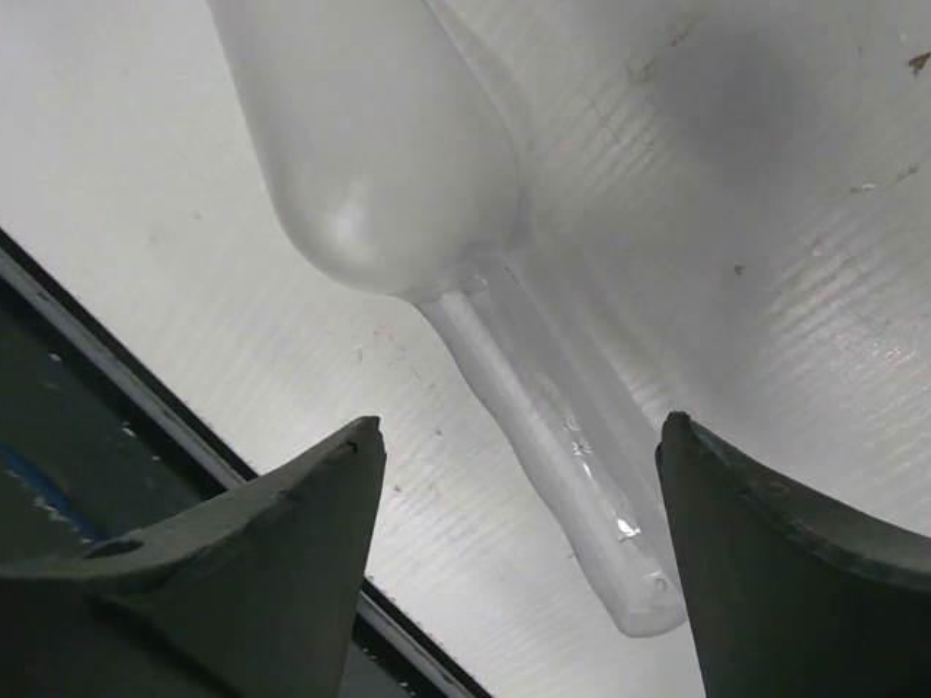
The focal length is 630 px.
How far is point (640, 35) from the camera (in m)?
0.152
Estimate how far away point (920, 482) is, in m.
0.173
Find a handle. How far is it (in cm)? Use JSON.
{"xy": [492, 327], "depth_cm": 18.9}
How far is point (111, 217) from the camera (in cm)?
20.9
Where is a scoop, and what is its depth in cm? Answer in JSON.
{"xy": [386, 156], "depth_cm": 17.8}
